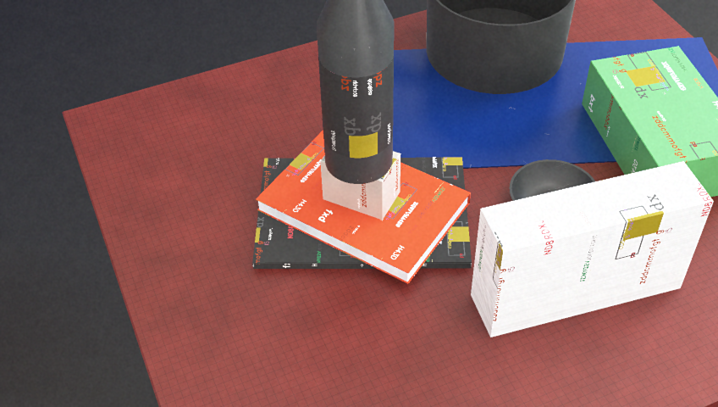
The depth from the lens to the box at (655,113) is 112.3 cm.
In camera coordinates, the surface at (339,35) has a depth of 88.6 cm.
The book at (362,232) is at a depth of 106.2 cm.
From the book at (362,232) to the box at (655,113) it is 38.5 cm.
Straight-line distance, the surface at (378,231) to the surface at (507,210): 18.5 cm.
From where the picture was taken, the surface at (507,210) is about 92.9 cm away.
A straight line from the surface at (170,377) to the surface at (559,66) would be 68.0 cm long.
